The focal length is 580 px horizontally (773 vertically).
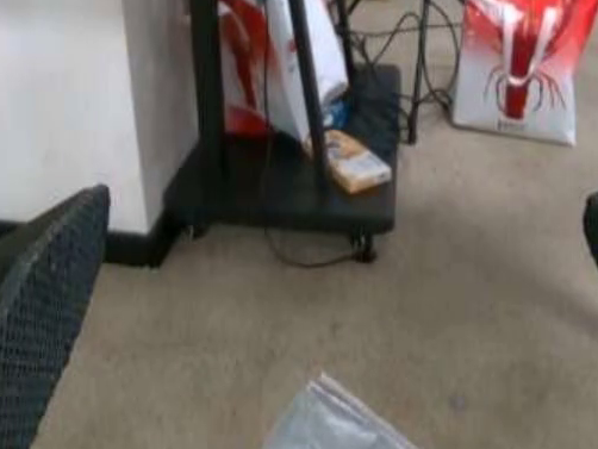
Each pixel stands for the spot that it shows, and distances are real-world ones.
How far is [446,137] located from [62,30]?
2.927ft

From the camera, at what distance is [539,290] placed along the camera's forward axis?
0.955 m

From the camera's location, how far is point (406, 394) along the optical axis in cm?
79.3

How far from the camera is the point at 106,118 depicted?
3.049 ft

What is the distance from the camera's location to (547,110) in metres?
1.330

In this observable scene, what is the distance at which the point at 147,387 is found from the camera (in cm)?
81.0

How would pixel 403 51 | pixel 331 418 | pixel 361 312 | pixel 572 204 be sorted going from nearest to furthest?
pixel 331 418
pixel 361 312
pixel 572 204
pixel 403 51

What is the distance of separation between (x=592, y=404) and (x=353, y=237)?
431 millimetres

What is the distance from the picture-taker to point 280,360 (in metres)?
0.846

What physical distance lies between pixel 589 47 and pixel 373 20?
2.440 feet

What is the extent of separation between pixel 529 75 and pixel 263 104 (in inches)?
24.56

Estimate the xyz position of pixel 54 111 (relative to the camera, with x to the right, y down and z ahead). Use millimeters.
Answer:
(-403, -140, 942)

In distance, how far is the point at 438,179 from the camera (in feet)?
4.078

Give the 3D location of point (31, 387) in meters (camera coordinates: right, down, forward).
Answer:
(-0.038, 0.017, 0.083)

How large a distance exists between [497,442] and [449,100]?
35.83 inches

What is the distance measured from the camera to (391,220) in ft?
3.224

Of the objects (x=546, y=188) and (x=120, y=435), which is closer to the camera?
(x=120, y=435)

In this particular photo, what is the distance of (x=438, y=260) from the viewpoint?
1.022 metres

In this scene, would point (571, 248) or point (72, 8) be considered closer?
point (72, 8)

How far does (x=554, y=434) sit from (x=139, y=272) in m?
0.670

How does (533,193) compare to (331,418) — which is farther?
(533,193)

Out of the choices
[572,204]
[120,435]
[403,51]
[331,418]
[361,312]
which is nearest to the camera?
[331,418]

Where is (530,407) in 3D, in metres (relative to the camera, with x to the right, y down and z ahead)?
(0.306, 0.180, 0.770)
